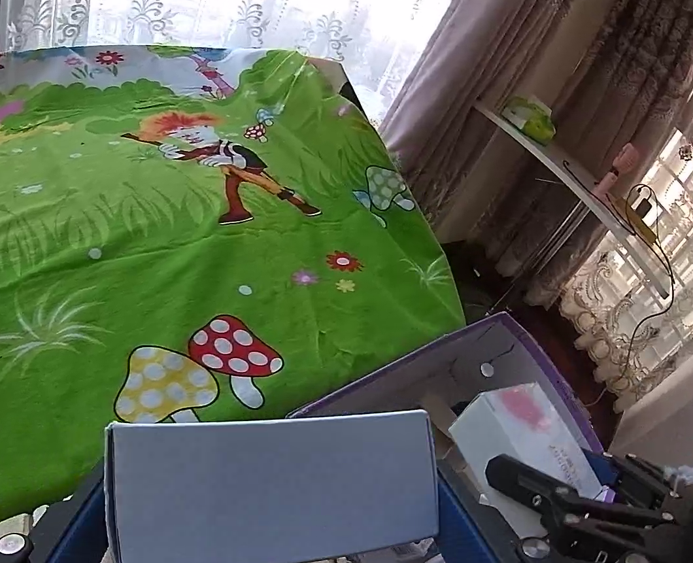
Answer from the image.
How far away from the viewer does the surface at <343, 327> sit? Reply in plain English.
=> It's about 12 inches away.
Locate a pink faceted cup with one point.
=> I don't see the pink faceted cup anywhere in the frame.
Where in the image do you see a plain pale grey-blue cardboard box, and how far from the camera (in inches)?
=> <269, 490>, 3 inches
How far off is the surface at <147, 165> from whoever took this picture? Reply in plain English.
=> I'd say 15 inches.
